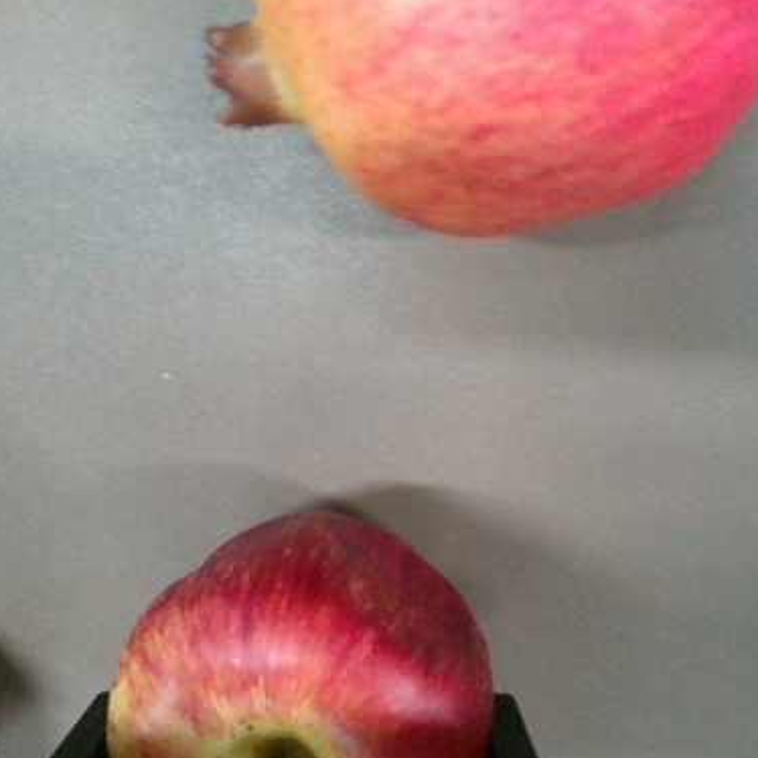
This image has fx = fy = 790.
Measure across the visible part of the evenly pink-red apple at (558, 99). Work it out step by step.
Physical span ≈ 7.6 cm
Endpoints: (230, 99), (754, 99)
Span in pixels = 754 - 230 = 524 px
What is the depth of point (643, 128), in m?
0.10
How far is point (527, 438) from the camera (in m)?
0.17
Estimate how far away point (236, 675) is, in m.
0.12
